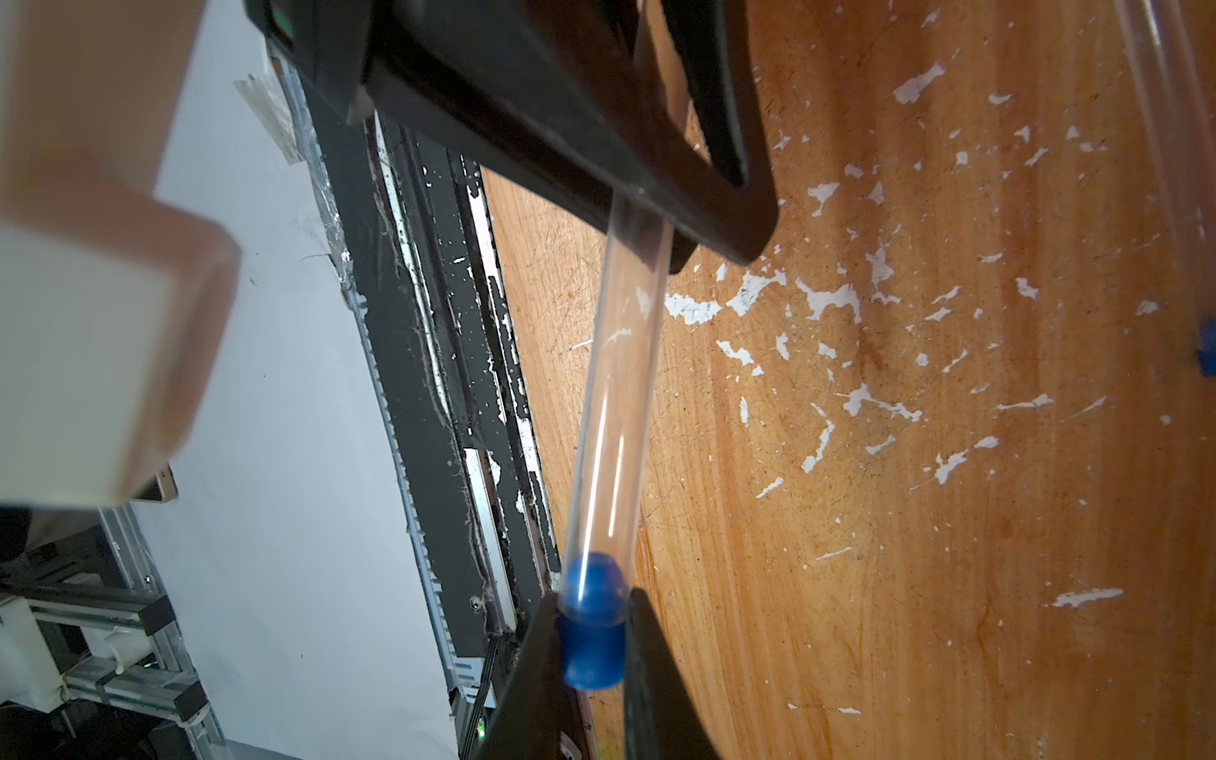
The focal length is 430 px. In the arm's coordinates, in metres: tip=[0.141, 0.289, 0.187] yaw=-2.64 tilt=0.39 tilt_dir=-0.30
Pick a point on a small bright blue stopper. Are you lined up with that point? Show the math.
Small bright blue stopper: pixel (593, 631)
Spot straight below the gripper: (597, 613)
Error right in the picture ≈ 0.003 m
Error up in the picture ≈ 0.005 m, after correcting for the viewing angle (in raw pixels, the point is below the landing spot)
Picture right, in the arm's axes = (cos(yaw), sin(yaw)) = (cos(-2.64), sin(-2.64)) = (-0.877, -0.481)
Picture up, in the arm's axes = (-sin(yaw), cos(yaw)) = (0.481, -0.877)
Move = error right × picture right + error up × picture up = 0.003 × (-0.877, -0.481) + 0.005 × (0.481, -0.877) = (0.000, -0.006) m
Goal = tip + move = (0.141, 0.289) + (0.000, -0.006) = (0.141, 0.283) m
Length of the move = √(0.000² + (-0.006)²) = 0.006 m
Lined up (within 0.02 m)? 0.006 < 0.02, so yes
